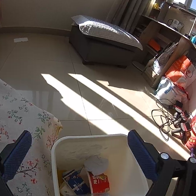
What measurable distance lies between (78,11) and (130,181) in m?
1.692

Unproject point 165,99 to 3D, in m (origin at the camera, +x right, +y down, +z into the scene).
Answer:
(0.676, 0.015, 1.041)

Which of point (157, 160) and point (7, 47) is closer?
point (157, 160)

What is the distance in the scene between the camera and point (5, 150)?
0.060 m

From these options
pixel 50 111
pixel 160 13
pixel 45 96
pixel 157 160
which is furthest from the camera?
pixel 160 13

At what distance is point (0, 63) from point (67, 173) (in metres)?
0.888

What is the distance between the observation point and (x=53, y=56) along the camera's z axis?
0.946 m

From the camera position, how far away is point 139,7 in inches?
45.14

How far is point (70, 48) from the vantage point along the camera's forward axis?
3.856ft

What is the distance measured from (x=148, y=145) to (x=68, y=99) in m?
0.627

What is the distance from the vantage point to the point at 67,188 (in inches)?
11.88

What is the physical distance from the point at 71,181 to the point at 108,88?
0.697 m

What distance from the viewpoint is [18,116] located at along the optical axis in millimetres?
227

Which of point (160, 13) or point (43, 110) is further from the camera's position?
point (160, 13)

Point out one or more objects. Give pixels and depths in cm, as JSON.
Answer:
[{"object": "red cup", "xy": [99, 182], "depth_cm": 32.4}, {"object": "white bin", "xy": [130, 180], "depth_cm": 26.7}]

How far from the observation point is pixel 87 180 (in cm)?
32.9

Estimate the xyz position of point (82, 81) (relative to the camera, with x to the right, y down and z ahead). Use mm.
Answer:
(-110, -123, 842)

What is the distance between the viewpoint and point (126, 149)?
309 mm
